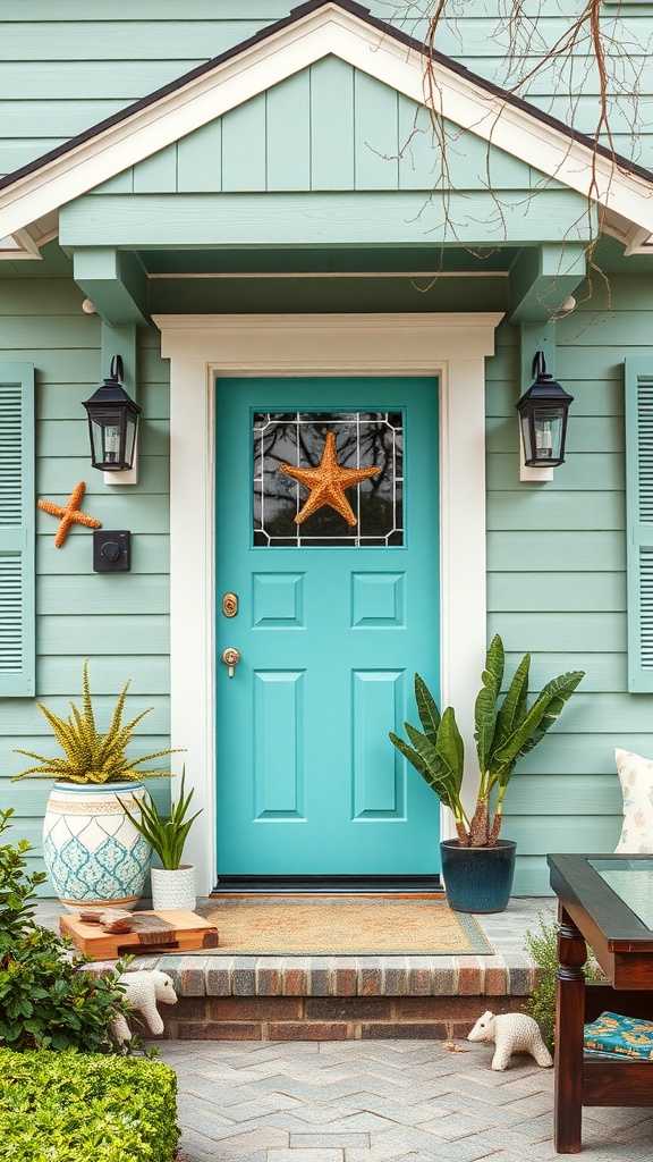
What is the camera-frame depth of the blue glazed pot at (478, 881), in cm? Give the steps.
Opposite edges: (442, 876), (514, 876)
True span across the line of sight ~ 25.2 cm
Span in the image = 514 - 442 = 72 px
Focal length ~ 1090 px
Distance = focal length * true span / span in the image = 1090 * 25.2 / 72 = 381.5 cm
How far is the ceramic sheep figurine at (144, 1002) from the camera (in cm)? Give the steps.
Opposite edges: (129, 972), (129, 1042)
True span across the line of sight ~ 20.2 cm
Span in the image = 1042 - 972 = 70 px
Distance = focal length * true span / span in the image = 1090 * 20.2 / 70 = 314.5 cm
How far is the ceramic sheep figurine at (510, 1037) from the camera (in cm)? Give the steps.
Opposite edges: (469, 1041), (543, 1041)
True span across the line of sight ~ 21.1 cm
Span in the image = 543 - 469 = 74 px
Distance = focal length * true span / span in the image = 1090 * 21.1 / 74 = 310.8 cm
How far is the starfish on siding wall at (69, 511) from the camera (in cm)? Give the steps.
Opposite edges: (37, 507), (86, 486)
True span across the line of sight ~ 20.2 cm
Span in the image = sqrt((86 - 37)**2 + (507 - 486)**2) = 53 px
Distance = focal length * true span / span in the image = 1090 * 20.2 / 53 = 415.4 cm
